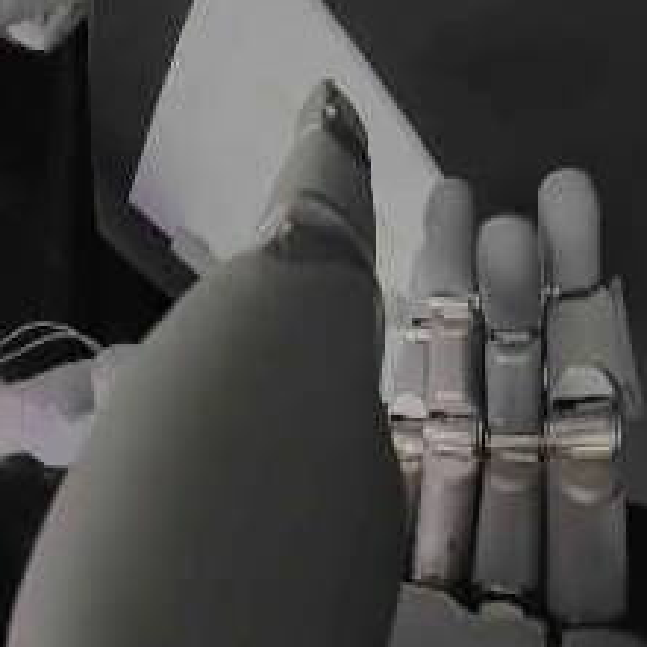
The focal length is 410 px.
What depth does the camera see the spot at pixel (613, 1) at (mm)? 97 mm
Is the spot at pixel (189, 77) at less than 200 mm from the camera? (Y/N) N
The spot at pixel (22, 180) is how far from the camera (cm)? 107.1 cm
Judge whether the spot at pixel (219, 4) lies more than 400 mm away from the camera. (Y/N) N
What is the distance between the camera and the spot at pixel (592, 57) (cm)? 11.5 cm
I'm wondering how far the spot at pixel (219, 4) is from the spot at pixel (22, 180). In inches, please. 51.8 in
